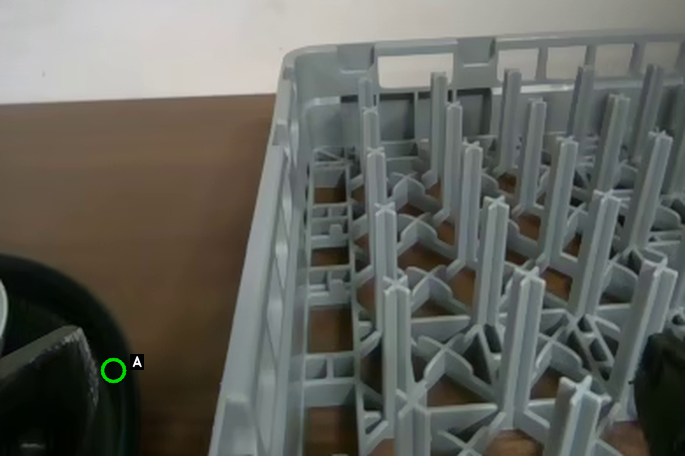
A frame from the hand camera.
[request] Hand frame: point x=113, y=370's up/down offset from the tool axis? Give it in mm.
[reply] 151 down
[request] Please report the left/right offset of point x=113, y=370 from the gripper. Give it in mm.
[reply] 128 to the left
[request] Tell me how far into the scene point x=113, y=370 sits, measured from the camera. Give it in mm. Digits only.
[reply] 289
